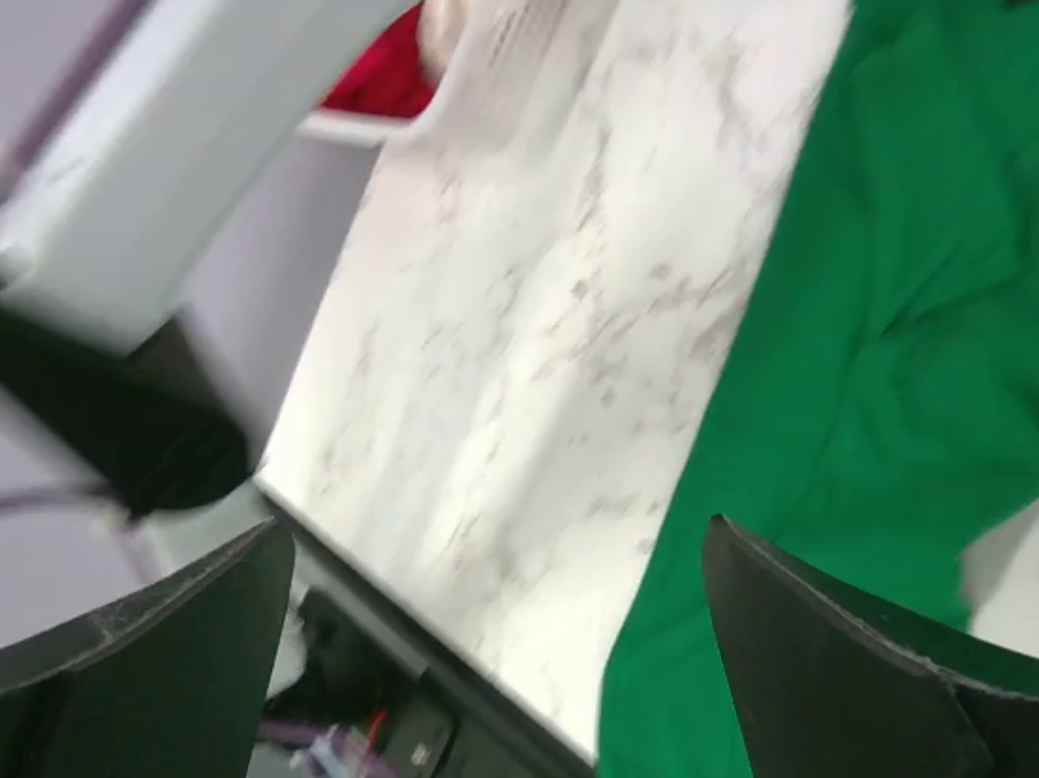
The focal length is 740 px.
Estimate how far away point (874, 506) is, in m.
0.382
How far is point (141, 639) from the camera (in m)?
0.089
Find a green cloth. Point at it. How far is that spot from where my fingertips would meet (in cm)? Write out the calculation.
Where the fingertips would meet: pixel (494, 539), depth ~ 14.9 cm
Green cloth: pixel (917, 359), depth ~ 37.6 cm
Forward = object depth - fingertip depth = 37.6 - 14.9 = 22.7 cm
Right of the fingertips ~ 21.5 cm
Down from the fingertips ~ -6.0 cm
Straight-line distance = sqrt(forward**2 + right**2 + down**2) = sqrt(22.7**2 + 21.5**2 + (-6.0)**2) = 31.8 cm
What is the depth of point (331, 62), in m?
0.240
